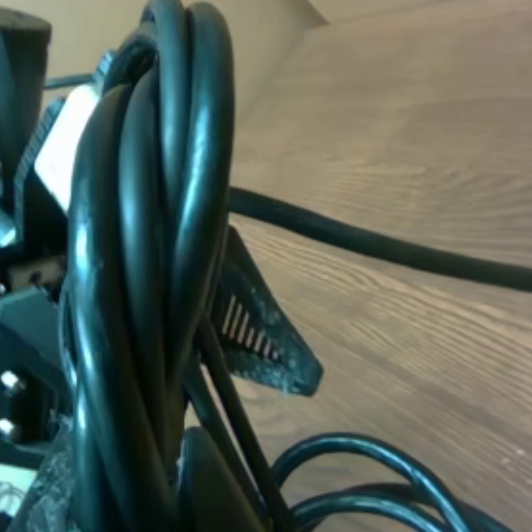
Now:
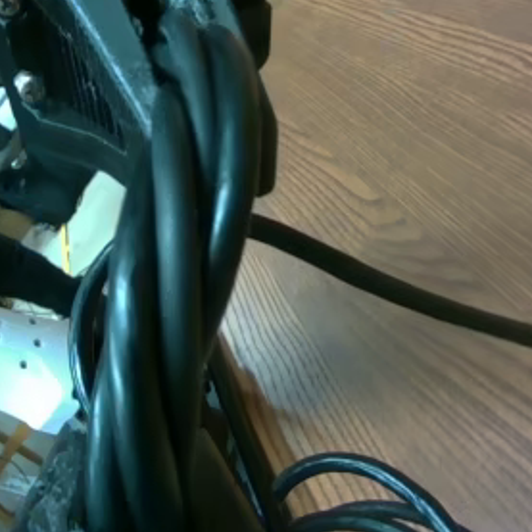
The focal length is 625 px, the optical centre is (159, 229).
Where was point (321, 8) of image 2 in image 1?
hidden
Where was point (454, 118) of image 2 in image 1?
[310, 324]
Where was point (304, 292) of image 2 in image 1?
hidden
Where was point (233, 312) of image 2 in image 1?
hidden
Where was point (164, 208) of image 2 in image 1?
moved
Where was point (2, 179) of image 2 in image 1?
out of view
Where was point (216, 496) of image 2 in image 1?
on the gripper
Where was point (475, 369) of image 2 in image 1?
out of view
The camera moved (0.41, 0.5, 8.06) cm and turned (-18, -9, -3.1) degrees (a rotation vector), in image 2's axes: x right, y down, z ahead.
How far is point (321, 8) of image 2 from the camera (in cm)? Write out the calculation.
Match in image 1: hidden, so can't triangulate
Depth by eye ~ 78.9 cm
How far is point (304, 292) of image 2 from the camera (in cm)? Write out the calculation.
Match in image 1: hidden, so can't triangulate
Depth by eye ~ 54.6 cm
